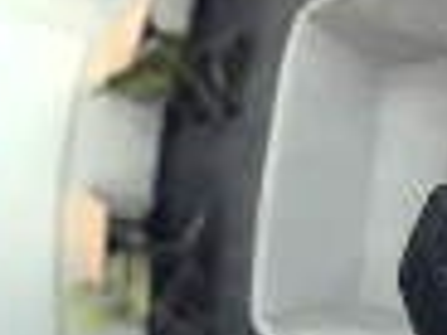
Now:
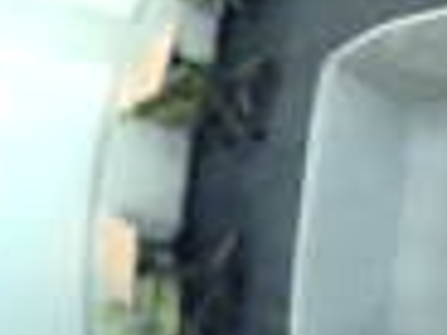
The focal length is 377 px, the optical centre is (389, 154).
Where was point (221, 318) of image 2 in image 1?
[191, 296]
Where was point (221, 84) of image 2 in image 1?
[194, 59]
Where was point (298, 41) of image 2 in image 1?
[275, 15]
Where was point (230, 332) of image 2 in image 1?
[200, 310]
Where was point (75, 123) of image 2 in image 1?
[46, 97]
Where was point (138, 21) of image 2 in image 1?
out of view
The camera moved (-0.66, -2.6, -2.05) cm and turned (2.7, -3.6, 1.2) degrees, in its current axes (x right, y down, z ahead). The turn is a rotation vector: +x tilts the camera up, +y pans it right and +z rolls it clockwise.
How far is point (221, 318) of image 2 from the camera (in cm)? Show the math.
Same point in image 1: (191, 296)
Lens distortion: too large to triangulate
Depth ≈ 197.2 cm
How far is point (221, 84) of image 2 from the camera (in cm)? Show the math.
Same point in image 1: (194, 59)
Lens distortion: too large to triangulate
Depth ≈ 218.5 cm
